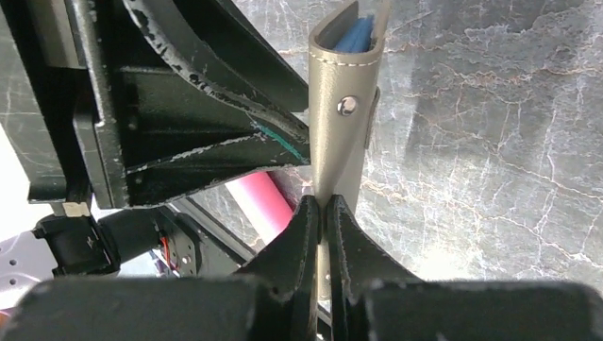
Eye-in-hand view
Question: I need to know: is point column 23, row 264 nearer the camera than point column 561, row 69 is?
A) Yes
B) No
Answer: B) No

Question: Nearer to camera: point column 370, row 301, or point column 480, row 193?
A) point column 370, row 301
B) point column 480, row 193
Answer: A) point column 370, row 301

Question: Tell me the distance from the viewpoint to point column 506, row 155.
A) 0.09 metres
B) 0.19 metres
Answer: B) 0.19 metres

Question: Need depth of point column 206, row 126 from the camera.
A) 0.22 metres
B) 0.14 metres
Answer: B) 0.14 metres

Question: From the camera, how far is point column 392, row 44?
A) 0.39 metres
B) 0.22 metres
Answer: B) 0.22 metres

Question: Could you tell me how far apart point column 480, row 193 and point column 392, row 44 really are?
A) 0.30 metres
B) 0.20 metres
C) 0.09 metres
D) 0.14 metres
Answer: C) 0.09 metres

